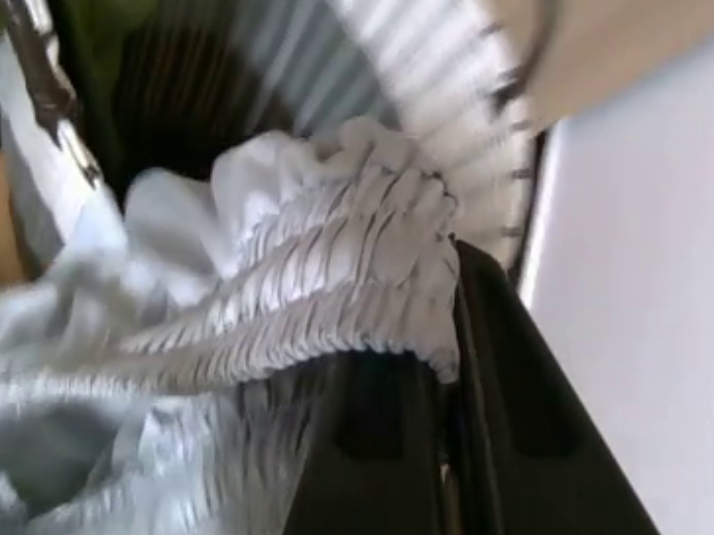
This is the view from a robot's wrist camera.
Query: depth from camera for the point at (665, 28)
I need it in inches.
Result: 32.3 inches
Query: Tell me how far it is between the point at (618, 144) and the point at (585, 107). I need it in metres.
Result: 0.106 metres
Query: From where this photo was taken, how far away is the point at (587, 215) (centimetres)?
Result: 90.7 centimetres
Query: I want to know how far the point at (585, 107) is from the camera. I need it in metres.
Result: 0.987 metres
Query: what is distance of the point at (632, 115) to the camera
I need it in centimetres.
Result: 91.4 centimetres
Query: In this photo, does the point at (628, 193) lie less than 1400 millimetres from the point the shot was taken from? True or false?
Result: true
